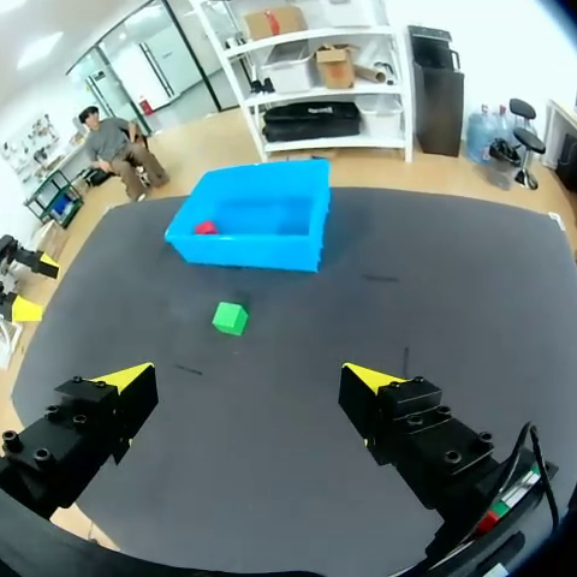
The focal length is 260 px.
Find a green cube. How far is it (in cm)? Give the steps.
Position in the image: (231, 317)
Edge pixels: (215, 313), (246, 323)
Span in the image = sqrt((246 - 215)**2 + (323 - 313)**2) = 33 px
True span ~ 4.0 cm
Depth = focal length * true span / span in the image = 260 * 4.0 / 33 = 31.5 cm
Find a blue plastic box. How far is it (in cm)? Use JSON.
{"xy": [268, 209], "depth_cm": 42.5}
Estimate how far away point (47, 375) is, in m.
0.388
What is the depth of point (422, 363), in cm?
22.3
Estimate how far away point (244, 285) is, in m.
0.358
